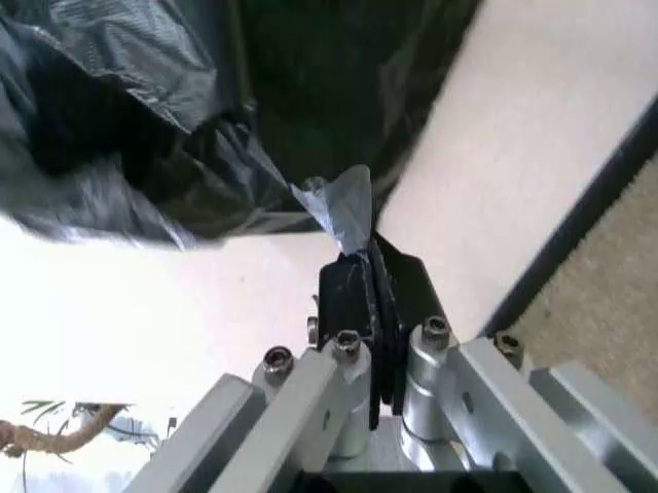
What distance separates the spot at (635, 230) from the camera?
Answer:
approx. 43.7 centimeters
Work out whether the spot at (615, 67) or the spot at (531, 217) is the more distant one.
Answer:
the spot at (531, 217)
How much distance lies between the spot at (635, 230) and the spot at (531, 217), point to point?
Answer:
approx. 12.5 centimeters
